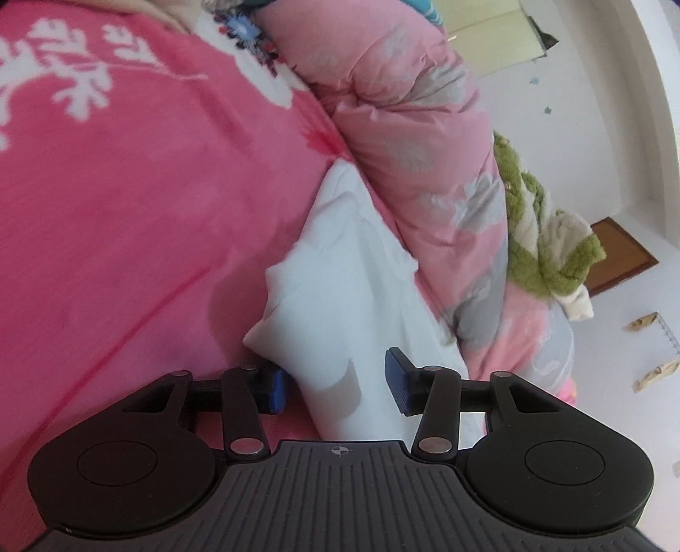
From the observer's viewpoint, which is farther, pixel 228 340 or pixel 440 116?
pixel 440 116

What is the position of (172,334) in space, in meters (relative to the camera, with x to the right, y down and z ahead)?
(-0.059, 0.019, 0.099)

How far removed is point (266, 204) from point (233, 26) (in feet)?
0.809

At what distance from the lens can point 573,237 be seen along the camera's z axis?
1.421ft

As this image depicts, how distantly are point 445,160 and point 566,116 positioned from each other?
2.554 meters

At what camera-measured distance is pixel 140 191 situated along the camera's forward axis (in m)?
0.106

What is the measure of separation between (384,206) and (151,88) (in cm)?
35.8

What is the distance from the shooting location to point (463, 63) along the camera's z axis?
0.371 meters

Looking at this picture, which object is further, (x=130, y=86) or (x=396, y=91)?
(x=396, y=91)

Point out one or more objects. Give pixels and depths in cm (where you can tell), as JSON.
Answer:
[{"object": "rolled pink-and-grey quilt", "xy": [425, 169], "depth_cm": 39.2}, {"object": "white cloth garment", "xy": [361, 289]}, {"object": "bright pink flowered bedsheet", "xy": [127, 212], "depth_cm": 9.7}]

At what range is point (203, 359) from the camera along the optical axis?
10.7 centimetres

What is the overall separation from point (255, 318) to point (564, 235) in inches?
21.00

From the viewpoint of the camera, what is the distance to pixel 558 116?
6.218 feet

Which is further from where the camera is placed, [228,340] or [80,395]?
[228,340]

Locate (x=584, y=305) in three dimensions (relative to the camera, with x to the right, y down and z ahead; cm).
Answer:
(56.9, 6.1, 58.7)

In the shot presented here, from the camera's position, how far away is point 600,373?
4.430 ft

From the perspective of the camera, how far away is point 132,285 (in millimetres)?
91

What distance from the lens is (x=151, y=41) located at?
0.422 ft
